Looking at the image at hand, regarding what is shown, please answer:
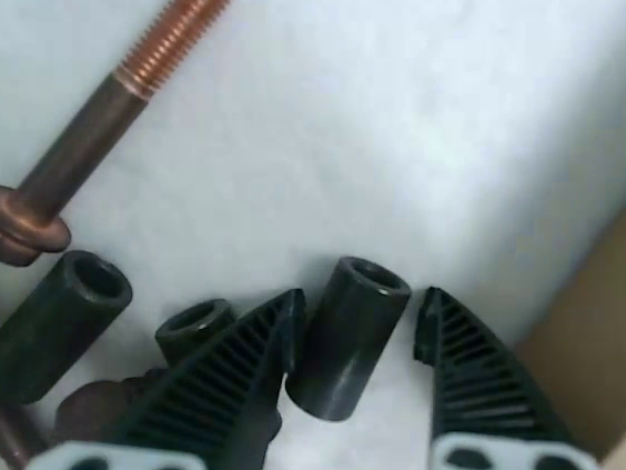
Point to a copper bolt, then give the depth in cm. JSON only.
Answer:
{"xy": [98, 119], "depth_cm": 10.3}

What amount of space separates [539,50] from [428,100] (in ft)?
0.083

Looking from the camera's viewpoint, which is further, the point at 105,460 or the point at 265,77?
the point at 265,77

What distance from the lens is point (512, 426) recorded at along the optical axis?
8.3 cm

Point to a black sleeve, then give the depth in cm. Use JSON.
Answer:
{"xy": [347, 335], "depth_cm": 11.1}

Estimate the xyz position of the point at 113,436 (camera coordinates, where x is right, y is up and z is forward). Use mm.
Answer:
(-33, -33, 84)

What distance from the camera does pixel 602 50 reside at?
104 mm

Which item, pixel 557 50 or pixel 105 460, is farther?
pixel 557 50

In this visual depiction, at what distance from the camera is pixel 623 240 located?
109 mm

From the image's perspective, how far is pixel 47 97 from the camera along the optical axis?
0.108 m

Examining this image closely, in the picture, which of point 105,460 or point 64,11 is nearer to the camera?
point 105,460

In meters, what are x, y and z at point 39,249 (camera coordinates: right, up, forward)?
(-0.057, -0.003, 0.107)

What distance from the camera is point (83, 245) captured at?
116 mm

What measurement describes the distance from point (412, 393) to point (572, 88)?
8.0 centimetres

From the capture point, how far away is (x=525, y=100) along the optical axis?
107 millimetres

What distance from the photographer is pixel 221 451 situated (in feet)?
0.271

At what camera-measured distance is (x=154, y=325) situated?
12.1 centimetres

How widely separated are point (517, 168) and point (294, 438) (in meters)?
0.086

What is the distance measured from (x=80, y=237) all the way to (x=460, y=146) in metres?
0.087
